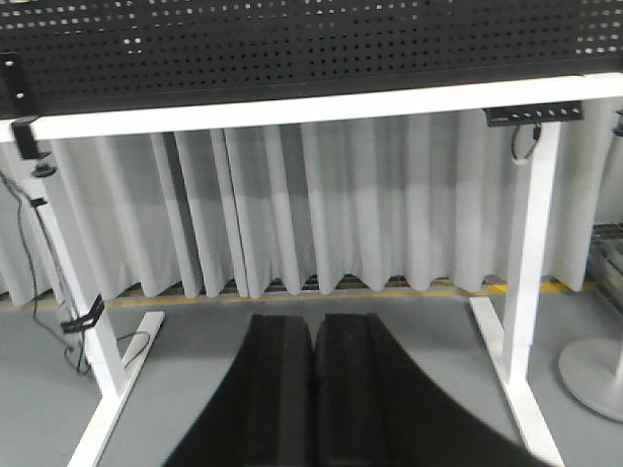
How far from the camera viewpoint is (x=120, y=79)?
0.725 meters

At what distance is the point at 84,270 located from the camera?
121.4 cm

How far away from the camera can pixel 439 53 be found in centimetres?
70.2

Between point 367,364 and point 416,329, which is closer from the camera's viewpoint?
point 367,364

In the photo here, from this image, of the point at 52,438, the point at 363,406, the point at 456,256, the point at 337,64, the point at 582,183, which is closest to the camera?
the point at 363,406

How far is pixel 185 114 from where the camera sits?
28.59 inches

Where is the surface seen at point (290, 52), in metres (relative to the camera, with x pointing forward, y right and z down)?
(0.697, -0.030, -0.255)

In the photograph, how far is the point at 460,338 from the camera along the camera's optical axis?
1.503 metres

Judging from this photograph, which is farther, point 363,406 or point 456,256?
point 456,256

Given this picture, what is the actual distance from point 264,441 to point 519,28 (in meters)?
0.749

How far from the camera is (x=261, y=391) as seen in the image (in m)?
0.085

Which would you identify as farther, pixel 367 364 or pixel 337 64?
pixel 337 64

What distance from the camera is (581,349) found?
1.388 meters

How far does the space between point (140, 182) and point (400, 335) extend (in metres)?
0.930

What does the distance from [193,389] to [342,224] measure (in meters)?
0.667

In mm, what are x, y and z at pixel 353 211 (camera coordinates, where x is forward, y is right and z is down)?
(1601, 133, -71)

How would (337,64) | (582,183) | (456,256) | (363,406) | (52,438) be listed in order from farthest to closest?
1. (456,256)
2. (582,183)
3. (52,438)
4. (337,64)
5. (363,406)

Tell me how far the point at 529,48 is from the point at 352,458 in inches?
29.79

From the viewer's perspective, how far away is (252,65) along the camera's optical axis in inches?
27.86

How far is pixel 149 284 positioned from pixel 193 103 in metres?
1.139

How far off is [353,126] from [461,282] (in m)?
0.650

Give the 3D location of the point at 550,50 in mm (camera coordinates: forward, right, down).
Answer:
(703, 337, -259)

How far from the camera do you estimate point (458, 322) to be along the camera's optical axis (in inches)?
61.61
